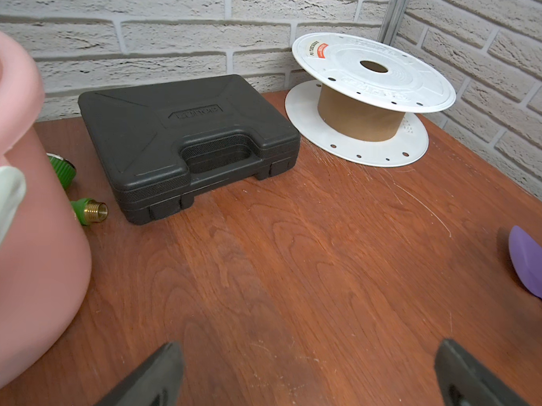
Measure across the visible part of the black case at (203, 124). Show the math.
True size ≈ 21.6 cm
Edge pixels: (101, 163), (266, 100)
Size in pixels = √((266 − 101)² + (163 − 100)²) = 177 px
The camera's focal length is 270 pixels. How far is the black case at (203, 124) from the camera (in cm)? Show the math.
Distance = focal length × true size ÷ size in pixels = 270 × 21.6 ÷ 177 = 32.9 cm
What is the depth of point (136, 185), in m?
0.266
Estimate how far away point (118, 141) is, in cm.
29.3
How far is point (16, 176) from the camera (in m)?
0.117
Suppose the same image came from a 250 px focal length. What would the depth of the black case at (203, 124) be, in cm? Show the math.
Distance = focal length × true size ÷ size in pixels = 250 × 21.6 ÷ 177 = 30.5 cm
